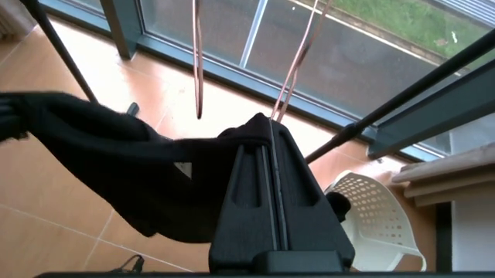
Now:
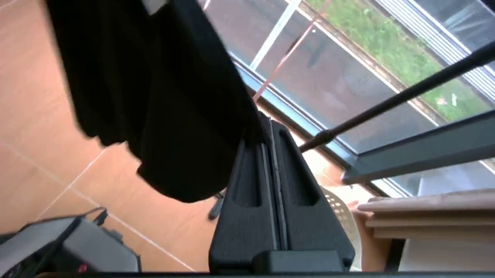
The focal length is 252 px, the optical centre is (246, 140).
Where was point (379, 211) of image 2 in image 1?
[415, 180]
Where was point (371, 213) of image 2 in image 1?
[408, 183]
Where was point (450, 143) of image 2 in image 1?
[478, 91]
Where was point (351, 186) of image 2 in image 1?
[379, 160]
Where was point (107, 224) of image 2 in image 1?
[147, 268]
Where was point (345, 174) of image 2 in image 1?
[369, 150]
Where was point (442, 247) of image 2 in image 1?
[494, 201]
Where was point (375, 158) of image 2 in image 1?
[397, 126]
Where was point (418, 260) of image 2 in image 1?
[471, 221]
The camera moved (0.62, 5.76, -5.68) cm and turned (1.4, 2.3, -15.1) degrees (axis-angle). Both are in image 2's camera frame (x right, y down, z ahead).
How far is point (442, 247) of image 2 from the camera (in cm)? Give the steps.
Same point in image 1: (494, 201)
Lens distortion: small
Without the rotation = (494, 201) rotated by (-1.4, -2.3, 15.1) degrees = (453, 265)
Shift in y = 265 - 247 = 18 px
Pixels from centre = 265 - 140 = 125 px
Depth = (focal length * move down - pixels from centre * move ahead) / shift = (252 * 5.76 - 125 * (-5.68)) / 18 = (1451.52 - (-710)) / 18 = 2161.52 / 18 = 120.1 cm
